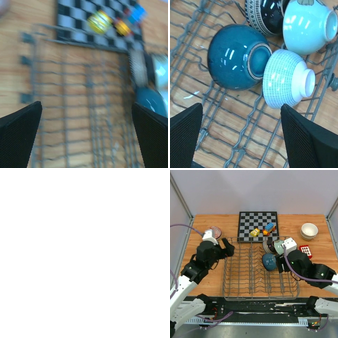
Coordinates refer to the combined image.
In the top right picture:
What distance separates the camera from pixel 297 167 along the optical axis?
0.098 meters

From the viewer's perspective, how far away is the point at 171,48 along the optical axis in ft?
1.303

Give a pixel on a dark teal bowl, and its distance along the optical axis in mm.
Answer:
(237, 62), 288 mm

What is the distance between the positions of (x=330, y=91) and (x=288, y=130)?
31.9cm

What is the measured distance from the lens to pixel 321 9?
314mm

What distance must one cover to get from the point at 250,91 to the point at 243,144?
108mm

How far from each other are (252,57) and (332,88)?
15.2cm

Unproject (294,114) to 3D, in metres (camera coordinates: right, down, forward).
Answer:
(0.025, 0.019, 0.117)

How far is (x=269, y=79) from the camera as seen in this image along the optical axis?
11.93 inches

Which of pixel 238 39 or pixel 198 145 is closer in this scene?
pixel 238 39

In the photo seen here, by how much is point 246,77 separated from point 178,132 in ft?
0.677

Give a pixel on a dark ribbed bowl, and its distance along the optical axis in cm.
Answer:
[265,6], 32.0 cm

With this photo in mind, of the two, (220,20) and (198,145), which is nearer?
(198,145)

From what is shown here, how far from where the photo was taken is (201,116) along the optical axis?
0.145 m

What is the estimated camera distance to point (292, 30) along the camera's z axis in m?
0.327

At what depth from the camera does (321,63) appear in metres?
0.390

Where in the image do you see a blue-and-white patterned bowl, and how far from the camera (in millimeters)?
(285, 79), 298 millimeters

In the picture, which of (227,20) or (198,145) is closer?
(198,145)

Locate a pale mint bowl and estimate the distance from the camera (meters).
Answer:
[307, 23], 0.318 meters

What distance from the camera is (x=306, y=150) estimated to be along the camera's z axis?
0.274 feet

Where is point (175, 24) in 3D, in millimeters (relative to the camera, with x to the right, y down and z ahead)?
(-172, -130, 399)
